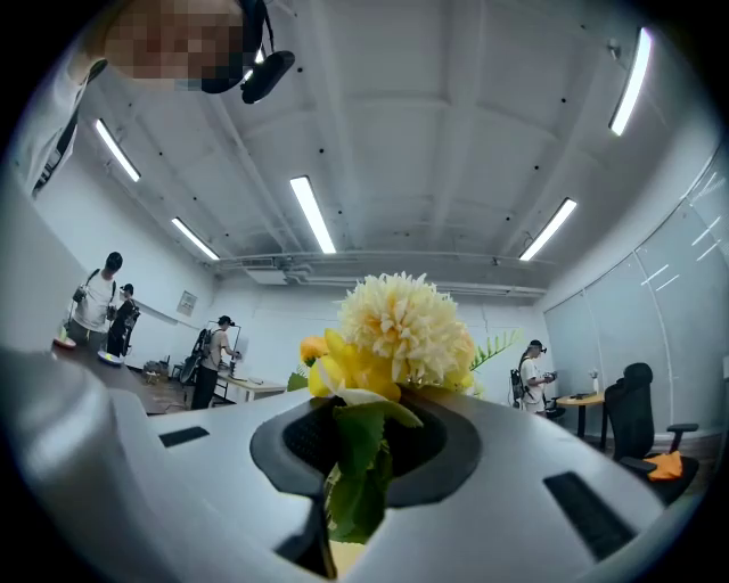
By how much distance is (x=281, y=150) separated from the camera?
78.95 inches

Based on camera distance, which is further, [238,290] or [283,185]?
[238,290]

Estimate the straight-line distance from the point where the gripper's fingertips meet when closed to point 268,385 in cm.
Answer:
362.3

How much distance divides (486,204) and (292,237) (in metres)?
3.89

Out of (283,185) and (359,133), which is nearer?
(359,133)

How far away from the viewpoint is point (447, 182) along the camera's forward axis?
244.0 cm

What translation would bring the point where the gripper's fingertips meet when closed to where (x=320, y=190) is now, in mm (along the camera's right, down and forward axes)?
(-834, -1865, 2613)

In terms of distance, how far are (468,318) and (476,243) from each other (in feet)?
5.80

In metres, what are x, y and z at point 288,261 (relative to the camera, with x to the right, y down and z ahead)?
(-1.808, -0.735, 3.682)

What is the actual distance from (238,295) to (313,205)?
12.918 feet

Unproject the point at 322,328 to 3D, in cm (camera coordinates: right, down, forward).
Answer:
(-97.7, 74.9, 360.3)

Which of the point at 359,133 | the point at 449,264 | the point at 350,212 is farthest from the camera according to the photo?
the point at 449,264

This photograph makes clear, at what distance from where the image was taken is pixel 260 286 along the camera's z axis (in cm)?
426.3

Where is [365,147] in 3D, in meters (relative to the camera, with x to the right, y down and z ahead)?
(-0.050, -2.132, 2.075)

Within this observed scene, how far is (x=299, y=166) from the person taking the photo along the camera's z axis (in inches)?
89.82

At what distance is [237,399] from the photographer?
9.517 feet

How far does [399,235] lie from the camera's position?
11.934ft

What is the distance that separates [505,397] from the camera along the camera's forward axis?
259.2 centimetres

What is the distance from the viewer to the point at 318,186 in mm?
2633

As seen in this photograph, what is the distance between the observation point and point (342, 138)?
1.93 m

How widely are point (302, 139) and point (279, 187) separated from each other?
0.99 metres

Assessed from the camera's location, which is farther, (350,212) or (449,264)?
(449,264)

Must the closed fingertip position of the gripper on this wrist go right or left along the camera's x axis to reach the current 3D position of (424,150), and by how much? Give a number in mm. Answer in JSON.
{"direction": "right", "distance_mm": 826}

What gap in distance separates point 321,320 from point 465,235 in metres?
3.70

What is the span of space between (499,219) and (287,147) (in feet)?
13.30

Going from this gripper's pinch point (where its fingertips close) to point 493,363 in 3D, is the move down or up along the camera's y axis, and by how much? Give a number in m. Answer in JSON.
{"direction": "down", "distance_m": 1.391}

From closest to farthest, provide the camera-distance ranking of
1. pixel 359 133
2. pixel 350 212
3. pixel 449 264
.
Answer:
pixel 359 133 < pixel 350 212 < pixel 449 264
